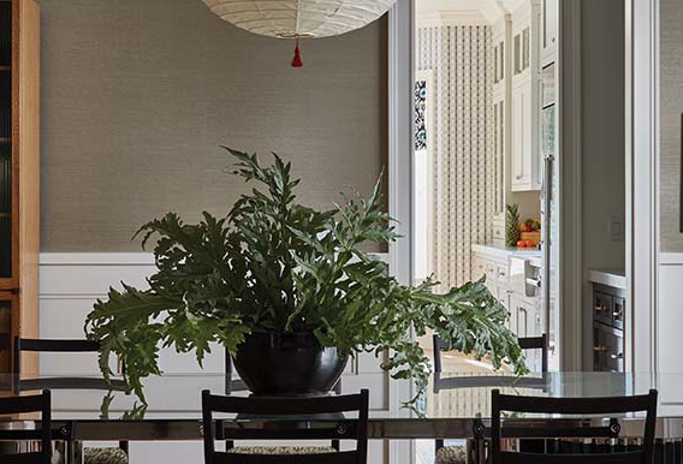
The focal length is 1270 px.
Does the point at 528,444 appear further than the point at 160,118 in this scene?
No

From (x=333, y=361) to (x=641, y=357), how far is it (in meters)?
2.53

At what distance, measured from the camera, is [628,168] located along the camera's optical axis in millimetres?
5589

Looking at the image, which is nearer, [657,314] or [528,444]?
[528,444]

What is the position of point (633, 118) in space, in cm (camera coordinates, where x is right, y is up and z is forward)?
(125, 49, 553)

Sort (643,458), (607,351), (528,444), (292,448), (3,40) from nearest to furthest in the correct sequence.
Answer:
(643,458)
(528,444)
(292,448)
(3,40)
(607,351)

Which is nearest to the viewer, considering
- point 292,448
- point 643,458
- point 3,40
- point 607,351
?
point 643,458

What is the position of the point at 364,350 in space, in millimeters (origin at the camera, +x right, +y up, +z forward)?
(61, -311, 3327)

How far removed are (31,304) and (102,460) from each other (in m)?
1.36

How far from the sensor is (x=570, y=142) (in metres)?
6.97

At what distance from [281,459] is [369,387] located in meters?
0.93

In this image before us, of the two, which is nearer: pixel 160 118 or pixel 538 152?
pixel 160 118

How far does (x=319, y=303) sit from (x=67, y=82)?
250cm

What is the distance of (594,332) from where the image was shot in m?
6.88

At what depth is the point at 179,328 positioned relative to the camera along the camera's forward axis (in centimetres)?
319

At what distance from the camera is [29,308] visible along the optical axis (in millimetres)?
5136

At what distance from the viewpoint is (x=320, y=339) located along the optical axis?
130 inches

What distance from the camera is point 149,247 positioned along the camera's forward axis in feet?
17.9

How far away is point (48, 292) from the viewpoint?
536 cm

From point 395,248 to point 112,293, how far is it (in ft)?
7.67

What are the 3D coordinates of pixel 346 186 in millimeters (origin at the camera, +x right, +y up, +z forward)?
(22, 194, 5486)

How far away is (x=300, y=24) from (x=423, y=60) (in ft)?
27.9

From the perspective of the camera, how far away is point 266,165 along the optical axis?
17.6 feet
